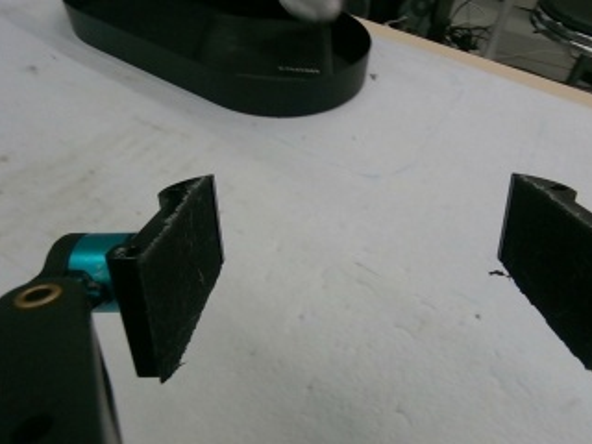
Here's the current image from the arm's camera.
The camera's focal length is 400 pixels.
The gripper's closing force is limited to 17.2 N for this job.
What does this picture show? A gripper with two dark, flat finger pads is held open over a scuffed white surface, with a black tray-like object with rounded ends further back.
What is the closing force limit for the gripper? The closing force limit is 17.2 N.
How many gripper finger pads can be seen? Two pads
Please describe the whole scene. The view looks across a worn, whitish tabletop with some marks and bits of dark debris on it. Two black gripper fingers reach in from the left and right, the left one with a shiny teal part, and nothing is held between them. A black, round-ended tray-like object sits near the top, and cables and part of a dark seat or stool are visible beyond the table edge.
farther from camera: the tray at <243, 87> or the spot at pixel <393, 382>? the tray at <243, 87>
